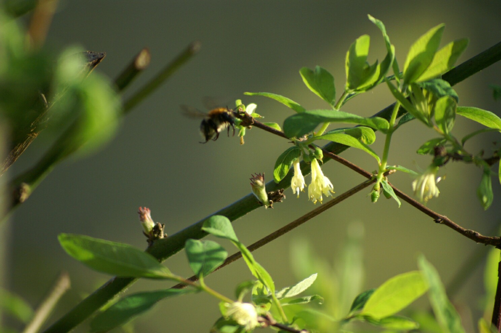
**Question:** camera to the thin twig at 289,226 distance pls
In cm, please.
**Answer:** 20.2

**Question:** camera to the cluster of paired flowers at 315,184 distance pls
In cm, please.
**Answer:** 21.0

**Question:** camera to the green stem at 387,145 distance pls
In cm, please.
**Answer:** 18.6

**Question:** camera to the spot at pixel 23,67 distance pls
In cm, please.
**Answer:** 9.6

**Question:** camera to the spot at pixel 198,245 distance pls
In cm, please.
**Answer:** 16.4

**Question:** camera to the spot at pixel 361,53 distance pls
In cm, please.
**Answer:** 17.6

